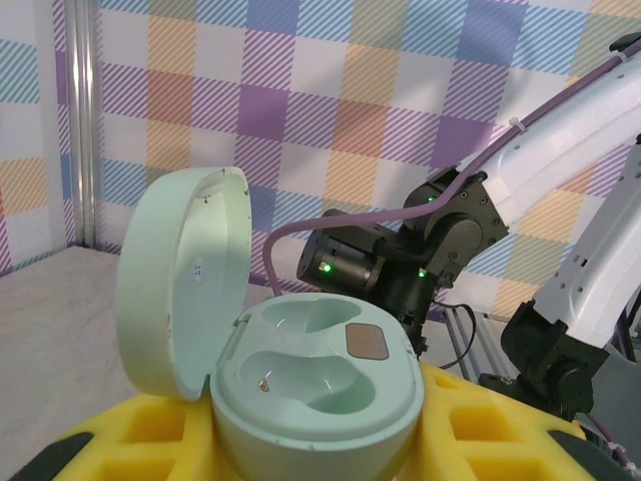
The camera is separated from the case at x=321, y=391 by 3.1 in.
From the case at x=321, y=391 to the surface at x=37, y=103 it is 30.9 in.
As the crow flies, the surface at x=352, y=66 to the surface at x=371, y=325 is 25.5 in.
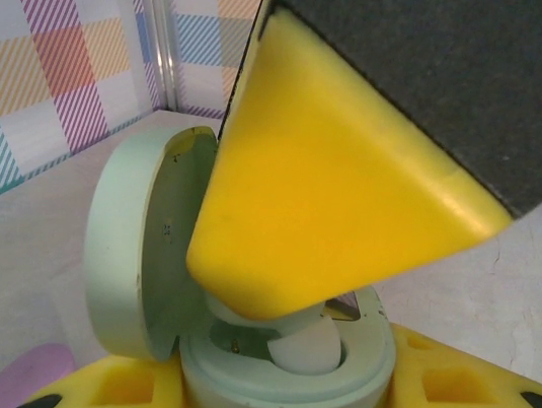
The camera is separated from the pale mint charging case at x=292, y=388 by 2.2 in.
From the earbud at x=307, y=348 to the pale mint charging case at x=292, y=388 it is 0.3 in.
As the crow flies, the surface at x=115, y=92 to the surface at x=140, y=122 is 2.5 in.
